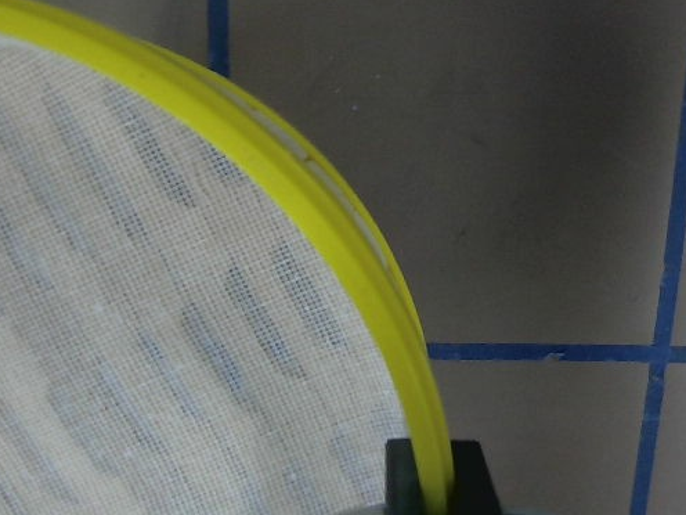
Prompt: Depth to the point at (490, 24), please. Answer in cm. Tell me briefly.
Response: Looking through the camera, the point at (490, 24) is about 30.8 centimetres away.

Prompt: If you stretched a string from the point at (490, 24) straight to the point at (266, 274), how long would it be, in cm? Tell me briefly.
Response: The distance from the point at (490, 24) to the point at (266, 274) is 21.3 centimetres.

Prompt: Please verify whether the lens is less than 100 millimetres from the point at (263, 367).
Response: No

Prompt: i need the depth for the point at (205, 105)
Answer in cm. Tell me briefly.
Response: The z-distance from the camera to the point at (205, 105) is 11.4 centimetres.

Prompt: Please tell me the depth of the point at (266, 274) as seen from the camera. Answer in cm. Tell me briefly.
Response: The point at (266, 274) appears at a camera distance of 15.4 centimetres.

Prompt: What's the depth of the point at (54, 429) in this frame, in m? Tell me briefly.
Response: The z-distance from the camera to the point at (54, 429) is 0.168 metres.

